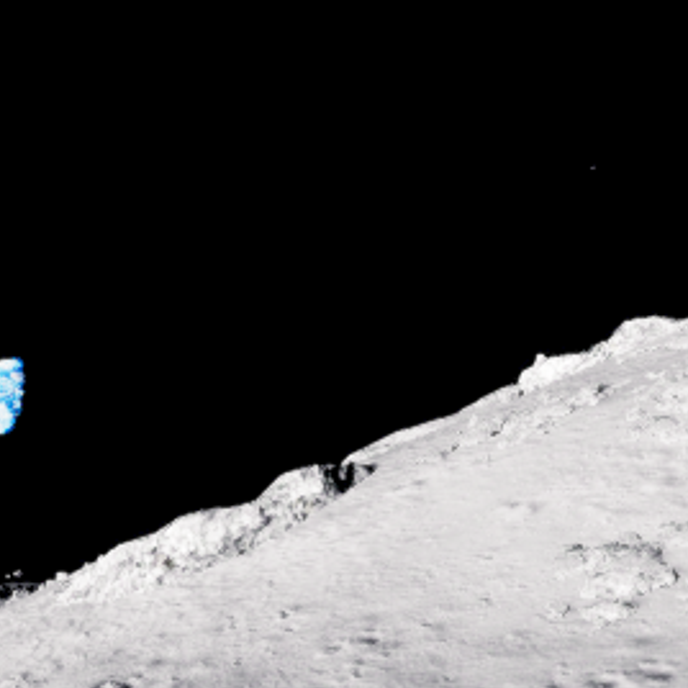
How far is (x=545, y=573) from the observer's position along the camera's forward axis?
22936 millimetres

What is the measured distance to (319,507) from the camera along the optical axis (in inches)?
1549

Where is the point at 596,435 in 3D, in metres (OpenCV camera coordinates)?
(10.43, 3.77, 32.48)

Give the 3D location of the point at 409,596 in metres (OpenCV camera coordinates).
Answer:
(2.13, 7.72, 24.94)

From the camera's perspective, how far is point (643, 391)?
116 ft

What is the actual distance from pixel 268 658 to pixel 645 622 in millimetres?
10827

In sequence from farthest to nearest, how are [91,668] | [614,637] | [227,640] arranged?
[91,668] > [227,640] > [614,637]

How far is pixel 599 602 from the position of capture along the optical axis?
20.2 metres

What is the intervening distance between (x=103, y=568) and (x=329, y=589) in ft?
54.7

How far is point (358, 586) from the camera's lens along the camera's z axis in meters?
27.3

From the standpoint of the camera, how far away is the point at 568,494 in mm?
27988

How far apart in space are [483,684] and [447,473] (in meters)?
18.1

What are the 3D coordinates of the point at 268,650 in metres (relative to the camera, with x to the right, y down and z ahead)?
(-2.05, 8.99, 24.47)

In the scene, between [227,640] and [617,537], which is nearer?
[617,537]

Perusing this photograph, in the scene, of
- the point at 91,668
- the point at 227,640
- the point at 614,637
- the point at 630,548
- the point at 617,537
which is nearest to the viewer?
the point at 614,637

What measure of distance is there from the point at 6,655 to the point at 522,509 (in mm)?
21830

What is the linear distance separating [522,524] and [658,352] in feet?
65.2

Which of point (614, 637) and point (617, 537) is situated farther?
point (617, 537)

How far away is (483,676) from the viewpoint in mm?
18332

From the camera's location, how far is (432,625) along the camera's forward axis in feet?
73.0

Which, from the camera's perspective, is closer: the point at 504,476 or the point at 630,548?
the point at 630,548

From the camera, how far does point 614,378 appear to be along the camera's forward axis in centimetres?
4023

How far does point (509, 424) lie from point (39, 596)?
94.3 ft
